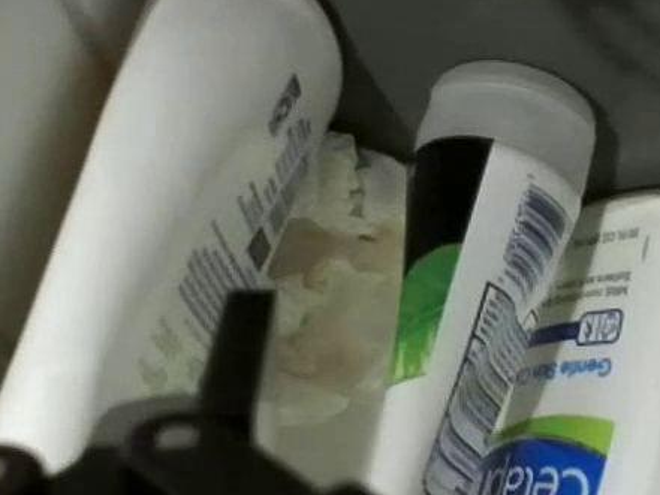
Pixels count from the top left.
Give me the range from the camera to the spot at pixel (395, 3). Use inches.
approx. 10.9 in
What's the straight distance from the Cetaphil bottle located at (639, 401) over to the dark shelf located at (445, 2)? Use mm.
approx. 118 mm
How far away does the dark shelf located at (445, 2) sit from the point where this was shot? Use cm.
approx. 26.7 cm
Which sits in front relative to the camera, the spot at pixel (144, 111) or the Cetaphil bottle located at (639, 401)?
the spot at pixel (144, 111)
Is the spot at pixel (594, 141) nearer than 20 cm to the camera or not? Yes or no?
no
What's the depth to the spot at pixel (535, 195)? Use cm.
approx. 26.7 cm
